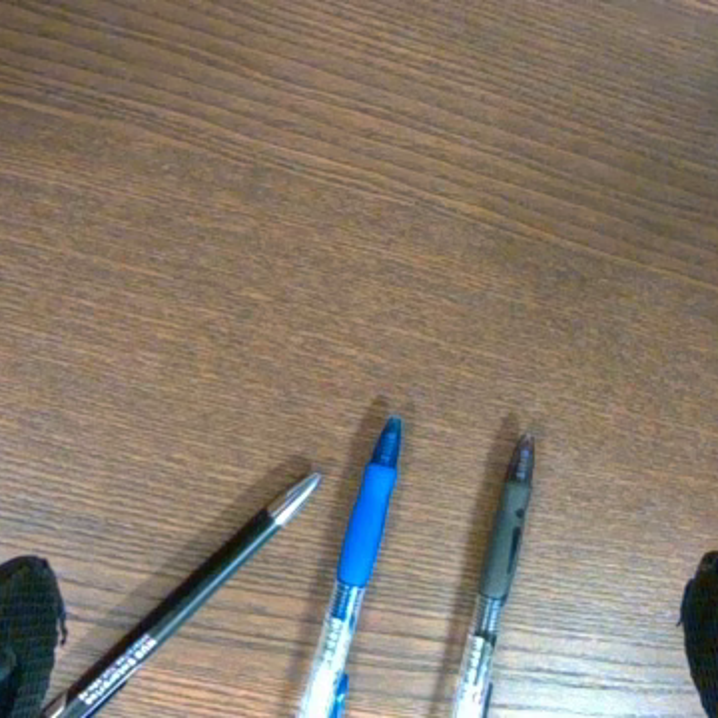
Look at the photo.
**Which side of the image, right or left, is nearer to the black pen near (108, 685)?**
left

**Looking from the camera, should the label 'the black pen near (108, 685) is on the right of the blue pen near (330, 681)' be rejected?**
yes

